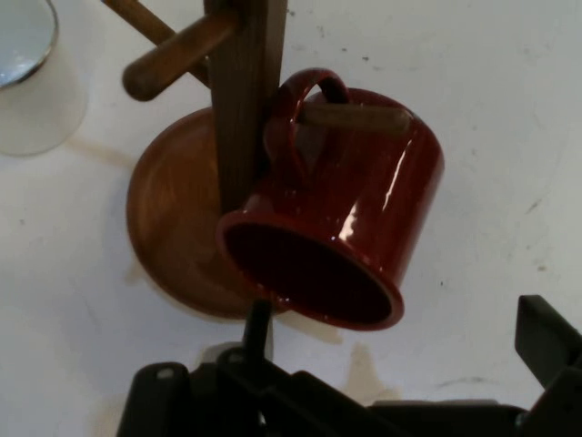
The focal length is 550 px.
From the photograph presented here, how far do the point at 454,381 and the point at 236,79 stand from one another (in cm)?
23.4

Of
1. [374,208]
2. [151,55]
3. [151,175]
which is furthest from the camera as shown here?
[151,175]

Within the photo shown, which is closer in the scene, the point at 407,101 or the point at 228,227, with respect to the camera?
the point at 228,227

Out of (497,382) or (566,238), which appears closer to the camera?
(497,382)

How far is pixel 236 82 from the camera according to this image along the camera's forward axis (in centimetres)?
21.3

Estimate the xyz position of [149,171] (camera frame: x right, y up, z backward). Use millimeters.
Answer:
(-93, 31, -362)

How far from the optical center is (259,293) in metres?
0.341

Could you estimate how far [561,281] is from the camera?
370 millimetres

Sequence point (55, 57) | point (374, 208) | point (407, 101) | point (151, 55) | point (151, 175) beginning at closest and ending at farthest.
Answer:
point (151, 55), point (374, 208), point (55, 57), point (151, 175), point (407, 101)

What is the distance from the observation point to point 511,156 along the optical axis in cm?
40.5

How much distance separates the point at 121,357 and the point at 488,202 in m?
0.265

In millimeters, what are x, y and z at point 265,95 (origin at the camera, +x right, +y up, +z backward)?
(-10, 50, -224)

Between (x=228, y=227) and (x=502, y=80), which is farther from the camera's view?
(x=502, y=80)

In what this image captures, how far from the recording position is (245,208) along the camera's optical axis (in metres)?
0.250

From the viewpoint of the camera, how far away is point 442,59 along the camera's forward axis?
17.20 inches

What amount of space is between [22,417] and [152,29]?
0.760 feet

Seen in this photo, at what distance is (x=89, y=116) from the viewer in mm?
399

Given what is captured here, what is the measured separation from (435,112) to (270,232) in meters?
0.184

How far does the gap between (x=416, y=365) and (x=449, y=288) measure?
0.056 metres

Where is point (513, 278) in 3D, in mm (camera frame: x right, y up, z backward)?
(148, -40, -369)

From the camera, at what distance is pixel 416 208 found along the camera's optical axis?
25.4cm

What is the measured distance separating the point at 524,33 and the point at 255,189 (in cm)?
31.6

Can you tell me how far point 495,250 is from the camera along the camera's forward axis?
1.233ft
